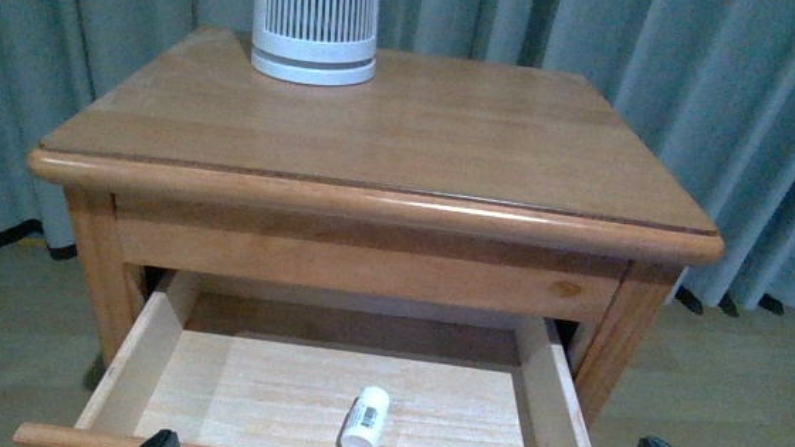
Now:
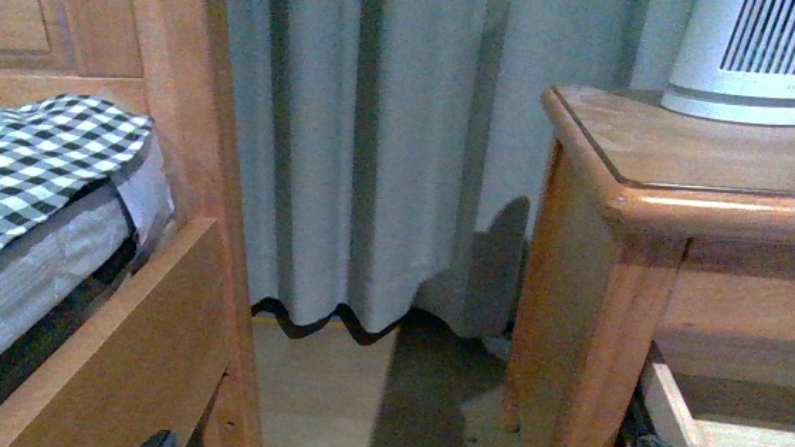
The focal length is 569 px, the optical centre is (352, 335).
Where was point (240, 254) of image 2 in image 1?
hidden
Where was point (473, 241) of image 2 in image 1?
hidden
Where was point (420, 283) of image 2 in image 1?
hidden
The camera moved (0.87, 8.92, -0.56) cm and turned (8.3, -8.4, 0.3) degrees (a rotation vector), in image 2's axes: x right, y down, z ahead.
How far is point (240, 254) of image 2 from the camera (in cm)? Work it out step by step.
In image 1: hidden, so can't triangulate
Depth: about 57.3 cm
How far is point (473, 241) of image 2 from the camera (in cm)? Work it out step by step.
In image 1: hidden, so can't triangulate
Depth: about 91.3 cm
